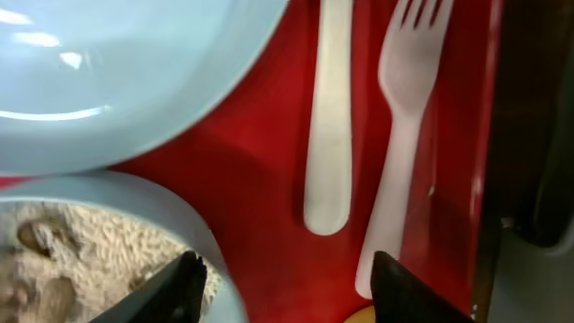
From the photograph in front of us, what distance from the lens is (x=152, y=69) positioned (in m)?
0.111

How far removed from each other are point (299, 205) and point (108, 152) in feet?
0.261

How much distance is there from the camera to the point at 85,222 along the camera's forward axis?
0.371ft

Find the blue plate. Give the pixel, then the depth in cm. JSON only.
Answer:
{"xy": [108, 62], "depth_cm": 10.9}

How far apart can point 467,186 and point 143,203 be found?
13.4cm

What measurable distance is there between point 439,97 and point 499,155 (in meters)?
0.048

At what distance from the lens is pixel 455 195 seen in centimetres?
14.4

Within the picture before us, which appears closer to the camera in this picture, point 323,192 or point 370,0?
point 370,0

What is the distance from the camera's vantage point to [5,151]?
3.95 inches

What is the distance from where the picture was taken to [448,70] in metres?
0.124

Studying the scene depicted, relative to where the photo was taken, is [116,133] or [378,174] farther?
[378,174]

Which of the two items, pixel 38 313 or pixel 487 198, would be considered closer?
pixel 38 313

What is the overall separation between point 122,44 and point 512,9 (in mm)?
150

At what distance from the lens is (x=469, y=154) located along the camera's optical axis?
0.435ft

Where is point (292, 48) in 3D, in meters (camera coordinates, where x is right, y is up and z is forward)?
(0.002, 0.043, 0.117)

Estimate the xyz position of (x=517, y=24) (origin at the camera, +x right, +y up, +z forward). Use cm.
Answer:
(9.4, 5.6, 12.4)

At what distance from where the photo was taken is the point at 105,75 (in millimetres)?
111

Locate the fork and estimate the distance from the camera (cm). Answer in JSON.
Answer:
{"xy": [402, 129], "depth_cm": 12.8}

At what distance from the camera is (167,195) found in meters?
0.117
